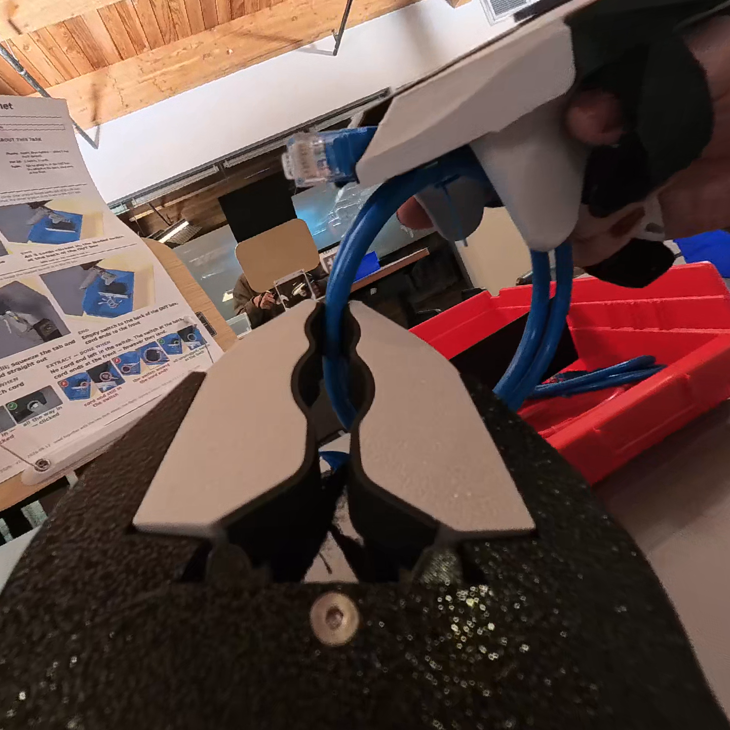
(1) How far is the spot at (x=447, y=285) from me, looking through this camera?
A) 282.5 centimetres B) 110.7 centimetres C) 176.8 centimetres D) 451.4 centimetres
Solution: D
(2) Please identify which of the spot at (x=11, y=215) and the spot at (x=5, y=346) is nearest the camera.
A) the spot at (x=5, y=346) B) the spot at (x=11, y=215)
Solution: A
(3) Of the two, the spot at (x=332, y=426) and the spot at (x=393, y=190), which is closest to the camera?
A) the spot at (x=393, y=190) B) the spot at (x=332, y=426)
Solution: A
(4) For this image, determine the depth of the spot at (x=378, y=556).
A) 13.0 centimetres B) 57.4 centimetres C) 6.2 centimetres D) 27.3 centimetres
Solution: D
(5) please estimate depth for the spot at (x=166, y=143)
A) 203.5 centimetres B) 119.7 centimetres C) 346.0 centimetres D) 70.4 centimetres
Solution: C
